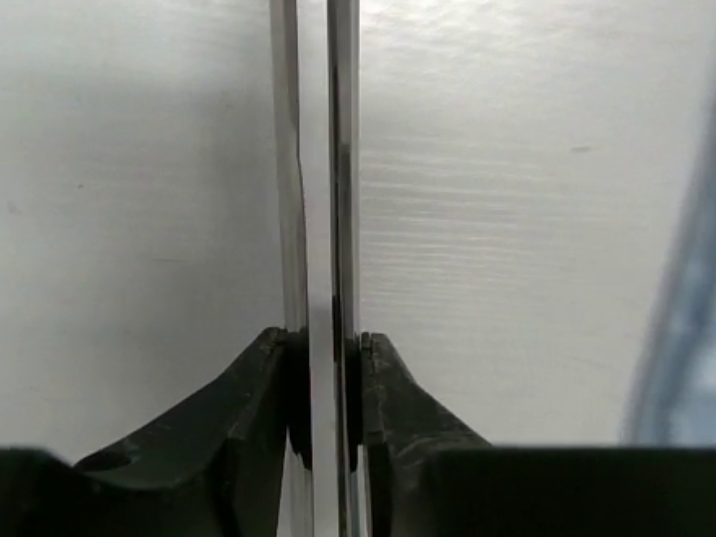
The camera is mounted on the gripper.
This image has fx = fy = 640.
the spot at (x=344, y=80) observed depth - 155 mm.
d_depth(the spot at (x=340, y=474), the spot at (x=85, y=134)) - 36 mm.
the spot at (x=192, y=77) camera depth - 152 mm.
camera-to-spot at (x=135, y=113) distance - 153 mm.
